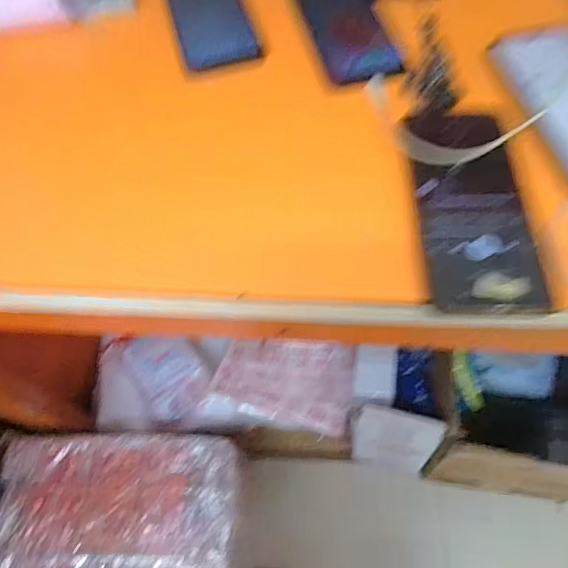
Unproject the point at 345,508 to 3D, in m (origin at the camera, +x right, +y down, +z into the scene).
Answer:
(0.137, 0.497, 1.004)

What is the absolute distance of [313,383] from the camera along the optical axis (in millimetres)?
920

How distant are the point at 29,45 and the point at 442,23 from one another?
37.9 centimetres

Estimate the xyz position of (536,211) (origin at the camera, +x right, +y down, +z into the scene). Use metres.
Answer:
(0.173, -0.050, 0.305)

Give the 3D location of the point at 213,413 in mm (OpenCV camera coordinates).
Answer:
(-137, 253, 892)

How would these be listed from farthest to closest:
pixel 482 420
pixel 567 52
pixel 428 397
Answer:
1. pixel 482 420
2. pixel 428 397
3. pixel 567 52

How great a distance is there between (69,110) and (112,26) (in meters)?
0.098

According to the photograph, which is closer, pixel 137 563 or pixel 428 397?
pixel 137 563

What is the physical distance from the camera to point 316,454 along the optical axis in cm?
86.0

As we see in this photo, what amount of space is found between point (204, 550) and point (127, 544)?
11.6cm

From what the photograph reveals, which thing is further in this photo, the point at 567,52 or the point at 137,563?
the point at 137,563

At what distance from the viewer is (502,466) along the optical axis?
791 mm

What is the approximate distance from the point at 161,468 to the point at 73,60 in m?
0.573

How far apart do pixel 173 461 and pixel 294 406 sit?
273 mm

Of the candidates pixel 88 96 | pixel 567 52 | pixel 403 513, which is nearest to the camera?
pixel 567 52

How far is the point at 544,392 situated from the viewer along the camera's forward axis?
768 millimetres

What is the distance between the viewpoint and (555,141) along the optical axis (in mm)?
324

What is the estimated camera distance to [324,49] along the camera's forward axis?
1.285 ft

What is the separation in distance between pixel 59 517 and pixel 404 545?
69.7 cm

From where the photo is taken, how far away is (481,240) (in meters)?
0.286

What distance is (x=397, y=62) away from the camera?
38.7 cm

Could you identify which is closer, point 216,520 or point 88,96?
point 88,96

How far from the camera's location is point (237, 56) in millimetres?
405
